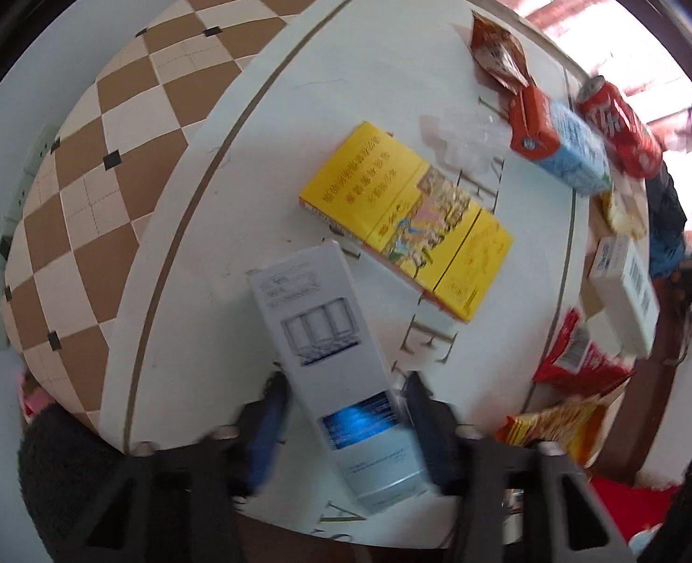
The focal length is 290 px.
- Which is the closer of the two, the spot at pixel (545,407) or the spot at pixel (133,164)?
- The spot at pixel (133,164).
- What is the true 3D distance from the spot at pixel (473,213) to the spot at pixel (545,407)?
- About 5.6 inches.
- What distance is the spot at pixel (435,107) from the camera at?
- About 6.1 inches.
- Report the point-to-point distance between the spot at pixel (179,295) and the spot at pixel (133,164).
- About 3.5 inches.
- Measure the straight-line distance from the spot at pixel (402,351) to the spot at pixel (435,107).
- About 6.0 inches.
- In this picture, how far from the camera is the spot at pixel (179,295)?
- About 4.7 inches.
- Looking at this photo, what's the depth of the spot at pixel (402,351)?
- About 5.2 inches.
- Tell me how far into the scene the spot at pixel (468,268) sits, measured from the camera.
- About 5.1 inches.
